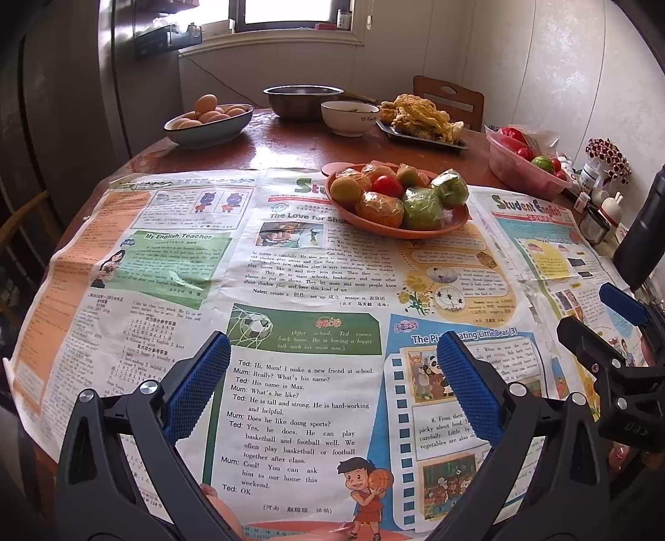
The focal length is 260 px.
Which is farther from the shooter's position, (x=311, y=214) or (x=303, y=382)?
(x=311, y=214)

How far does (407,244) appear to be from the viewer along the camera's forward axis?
0.792 ft

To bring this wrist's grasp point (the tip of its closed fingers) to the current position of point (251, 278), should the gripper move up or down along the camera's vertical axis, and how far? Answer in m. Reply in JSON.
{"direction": "up", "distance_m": 0.025}

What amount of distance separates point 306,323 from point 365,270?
6.8 centimetres

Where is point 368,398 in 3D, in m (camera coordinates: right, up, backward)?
(0.022, -0.080, -0.139)

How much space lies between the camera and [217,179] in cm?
29.6

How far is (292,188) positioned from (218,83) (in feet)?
3.758

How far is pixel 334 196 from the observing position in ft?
0.752

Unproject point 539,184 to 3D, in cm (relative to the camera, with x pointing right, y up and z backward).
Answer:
(36.4, 14.4, -32.4)

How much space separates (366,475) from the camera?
0.105 meters

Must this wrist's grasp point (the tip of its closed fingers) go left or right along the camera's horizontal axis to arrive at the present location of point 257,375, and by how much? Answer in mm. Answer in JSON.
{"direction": "left", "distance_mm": 46}

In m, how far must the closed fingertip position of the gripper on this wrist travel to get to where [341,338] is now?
0.039

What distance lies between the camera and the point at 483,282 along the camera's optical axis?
0.690 feet

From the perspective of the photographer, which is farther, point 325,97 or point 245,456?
point 325,97

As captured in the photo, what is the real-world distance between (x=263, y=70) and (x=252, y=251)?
1217mm

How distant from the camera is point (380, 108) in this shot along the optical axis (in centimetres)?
56.1

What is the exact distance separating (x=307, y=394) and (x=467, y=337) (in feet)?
0.406

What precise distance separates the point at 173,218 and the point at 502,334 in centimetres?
34.4

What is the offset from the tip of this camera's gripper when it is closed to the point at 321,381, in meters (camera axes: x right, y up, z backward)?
(-0.006, -0.035, -0.014)

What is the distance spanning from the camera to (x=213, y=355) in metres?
0.092

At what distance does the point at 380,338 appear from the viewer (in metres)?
0.169

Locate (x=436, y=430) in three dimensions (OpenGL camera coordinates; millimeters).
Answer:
(63, -100, -123)

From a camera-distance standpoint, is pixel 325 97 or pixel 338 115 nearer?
pixel 338 115

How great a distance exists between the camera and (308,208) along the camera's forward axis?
262 millimetres

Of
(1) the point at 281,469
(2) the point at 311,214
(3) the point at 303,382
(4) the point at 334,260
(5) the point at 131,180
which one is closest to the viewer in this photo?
(1) the point at 281,469

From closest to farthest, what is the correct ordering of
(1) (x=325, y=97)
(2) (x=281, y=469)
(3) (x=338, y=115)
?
(2) (x=281, y=469) < (3) (x=338, y=115) < (1) (x=325, y=97)

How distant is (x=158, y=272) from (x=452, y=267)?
0.874 ft
